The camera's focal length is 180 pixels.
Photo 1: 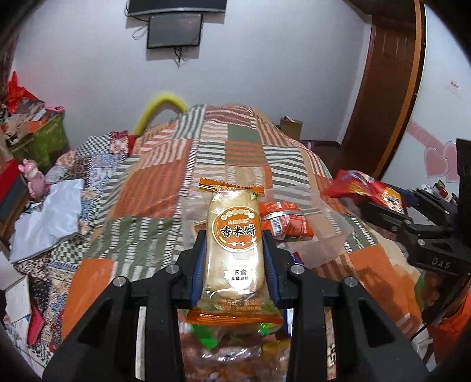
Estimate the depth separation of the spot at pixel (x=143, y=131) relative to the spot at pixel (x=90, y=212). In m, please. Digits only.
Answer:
0.865
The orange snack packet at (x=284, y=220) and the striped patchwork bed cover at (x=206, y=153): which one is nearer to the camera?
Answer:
orange snack packet
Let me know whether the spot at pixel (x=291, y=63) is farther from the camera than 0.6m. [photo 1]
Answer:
Yes
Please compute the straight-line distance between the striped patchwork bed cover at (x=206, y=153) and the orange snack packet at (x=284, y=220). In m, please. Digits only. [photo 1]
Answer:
0.298
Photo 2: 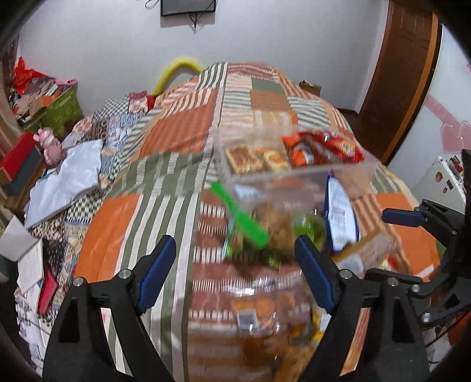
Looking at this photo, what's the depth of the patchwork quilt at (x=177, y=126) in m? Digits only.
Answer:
0.389
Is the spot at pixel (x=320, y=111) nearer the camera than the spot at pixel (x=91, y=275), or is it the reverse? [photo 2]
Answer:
spot at pixel (x=91, y=275)
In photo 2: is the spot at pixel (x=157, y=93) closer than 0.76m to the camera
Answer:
No
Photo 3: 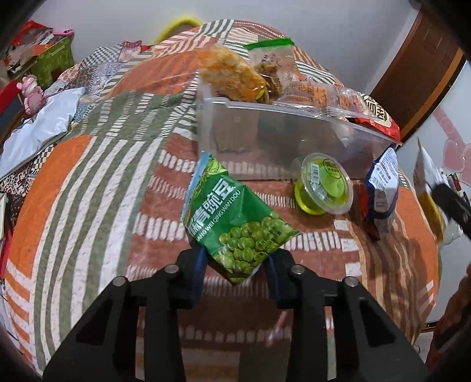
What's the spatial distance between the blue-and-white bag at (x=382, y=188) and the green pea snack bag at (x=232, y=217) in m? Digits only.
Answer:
0.147
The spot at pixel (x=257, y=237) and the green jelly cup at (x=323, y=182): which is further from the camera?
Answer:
green jelly cup at (x=323, y=182)
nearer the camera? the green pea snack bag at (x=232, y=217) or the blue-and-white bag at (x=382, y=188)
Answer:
green pea snack bag
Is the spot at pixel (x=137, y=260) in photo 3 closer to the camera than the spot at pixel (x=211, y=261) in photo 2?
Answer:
Yes
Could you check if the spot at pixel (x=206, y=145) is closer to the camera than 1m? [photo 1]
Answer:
Yes
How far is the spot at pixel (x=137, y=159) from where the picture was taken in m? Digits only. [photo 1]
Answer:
0.525
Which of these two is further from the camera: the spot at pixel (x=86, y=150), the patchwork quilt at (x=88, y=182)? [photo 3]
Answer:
spot at pixel (x=86, y=150)
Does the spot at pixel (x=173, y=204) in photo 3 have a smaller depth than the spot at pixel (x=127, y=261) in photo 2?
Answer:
Yes
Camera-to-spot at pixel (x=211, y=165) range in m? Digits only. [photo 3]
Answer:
0.111
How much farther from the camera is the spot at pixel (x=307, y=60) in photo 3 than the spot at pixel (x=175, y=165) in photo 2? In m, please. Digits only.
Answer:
0.082
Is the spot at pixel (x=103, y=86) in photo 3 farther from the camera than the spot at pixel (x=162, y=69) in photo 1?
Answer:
No
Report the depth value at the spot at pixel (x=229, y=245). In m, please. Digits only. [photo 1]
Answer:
0.097
